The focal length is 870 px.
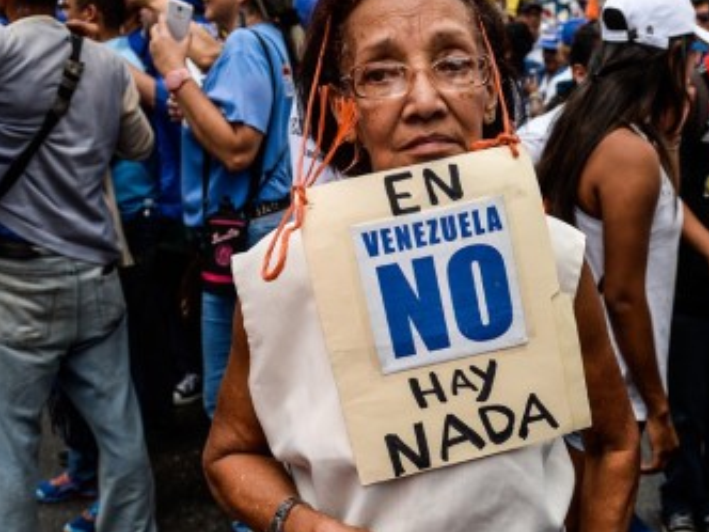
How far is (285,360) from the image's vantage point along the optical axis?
141 centimetres

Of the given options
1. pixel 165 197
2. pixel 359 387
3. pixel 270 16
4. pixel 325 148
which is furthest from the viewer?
pixel 165 197

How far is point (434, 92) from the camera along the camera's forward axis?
1.46m

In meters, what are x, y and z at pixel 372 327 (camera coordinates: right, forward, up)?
(0.03, 1.32, -0.09)

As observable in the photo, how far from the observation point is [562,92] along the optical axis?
498 cm

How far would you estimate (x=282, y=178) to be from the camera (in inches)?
122

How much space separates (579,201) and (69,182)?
5.38 ft

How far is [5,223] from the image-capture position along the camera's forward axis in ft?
9.38

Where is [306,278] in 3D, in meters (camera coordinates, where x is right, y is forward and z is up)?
(-0.07, 1.36, -0.02)

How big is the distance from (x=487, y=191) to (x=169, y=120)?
8.81ft

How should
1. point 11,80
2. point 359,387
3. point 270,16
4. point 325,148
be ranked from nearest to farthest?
point 359,387 < point 325,148 < point 11,80 < point 270,16

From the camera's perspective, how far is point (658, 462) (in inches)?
100

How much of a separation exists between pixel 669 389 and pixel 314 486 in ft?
7.47

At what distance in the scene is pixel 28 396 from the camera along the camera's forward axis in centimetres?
292

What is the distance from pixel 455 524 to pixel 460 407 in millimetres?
179

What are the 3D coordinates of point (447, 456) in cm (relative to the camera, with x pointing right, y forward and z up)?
(14, 131, -29)

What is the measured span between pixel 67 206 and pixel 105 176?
267 mm

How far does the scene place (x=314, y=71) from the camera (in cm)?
166

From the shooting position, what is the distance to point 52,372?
9.77 feet

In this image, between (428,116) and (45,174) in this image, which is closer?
(428,116)

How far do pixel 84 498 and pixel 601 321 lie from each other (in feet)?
9.75

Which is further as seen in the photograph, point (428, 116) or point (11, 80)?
point (11, 80)
